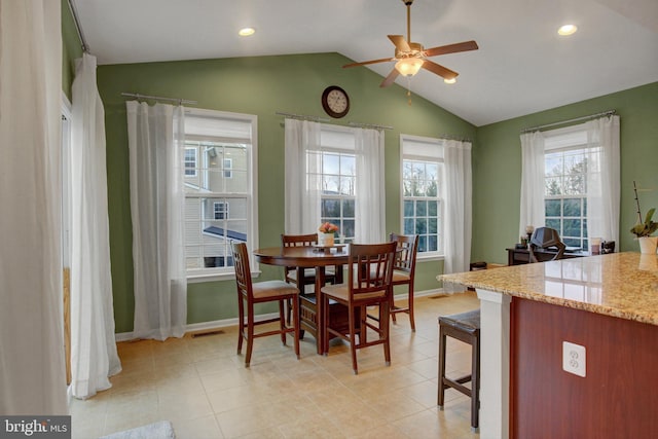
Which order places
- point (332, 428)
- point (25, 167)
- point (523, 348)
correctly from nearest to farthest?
point (25, 167) → point (523, 348) → point (332, 428)

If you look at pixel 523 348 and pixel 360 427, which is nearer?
pixel 523 348

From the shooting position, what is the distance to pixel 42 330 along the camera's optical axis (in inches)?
39.5

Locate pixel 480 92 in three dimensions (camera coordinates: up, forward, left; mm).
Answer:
(1707, 4902, -2030)

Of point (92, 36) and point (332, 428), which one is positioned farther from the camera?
point (92, 36)

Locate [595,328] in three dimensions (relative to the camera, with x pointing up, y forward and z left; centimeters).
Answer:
(-40, 134, -97)

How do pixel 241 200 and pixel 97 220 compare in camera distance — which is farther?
pixel 241 200

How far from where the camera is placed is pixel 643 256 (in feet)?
7.46

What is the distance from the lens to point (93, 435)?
6.88 ft

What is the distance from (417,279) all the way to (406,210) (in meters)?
1.02

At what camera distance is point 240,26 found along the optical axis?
337cm

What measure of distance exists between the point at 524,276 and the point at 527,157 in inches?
157

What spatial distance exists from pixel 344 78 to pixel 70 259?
364 centimetres

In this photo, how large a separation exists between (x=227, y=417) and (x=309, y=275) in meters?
1.71

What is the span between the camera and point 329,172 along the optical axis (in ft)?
15.4

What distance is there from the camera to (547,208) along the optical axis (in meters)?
5.09

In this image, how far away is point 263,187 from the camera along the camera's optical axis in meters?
4.23

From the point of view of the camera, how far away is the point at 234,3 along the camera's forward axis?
2.98 meters

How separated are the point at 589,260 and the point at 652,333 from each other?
1.37 metres

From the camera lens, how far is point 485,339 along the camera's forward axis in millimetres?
1670

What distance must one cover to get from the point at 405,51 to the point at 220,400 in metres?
2.86

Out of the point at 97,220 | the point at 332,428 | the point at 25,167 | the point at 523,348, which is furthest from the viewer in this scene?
the point at 97,220

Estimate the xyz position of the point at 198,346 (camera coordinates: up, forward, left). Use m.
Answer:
(-1.20, 3.45, 1.23)
